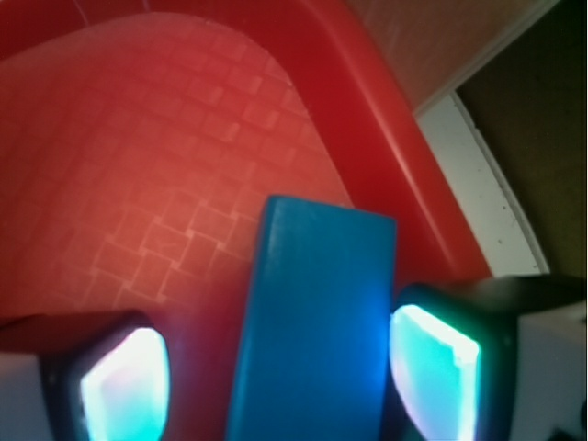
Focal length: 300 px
**dist the spot at <142, 229> to the blue block at <317, 322>? Answer in cm.**
5.9

**How far off is the spot at <202, 351> from the spot at <196, 107>? Answer in cm.**
7.8

**What distance is the spot at <184, 275> from the camera at? Answer in cm.**
9.1

**Is the distance from the camera to the spot at <142, 229> smaller than the distance from the camera to the blue block at <317, 322>?**
no

**What depth would a depth sensor at the camera report for the spot at <474, 257>? Answer in cm.**
7.8

**Please report the distance between the lens and the spot at <219, 334>. Answer in cm.**
8.9

**How far is the spot at <184, 275> from the spot at <474, 257>? Answer in cm.**
8.2

**How far is the spot at <196, 107> from me, looking through this camera? Answer in cm.**
10.0

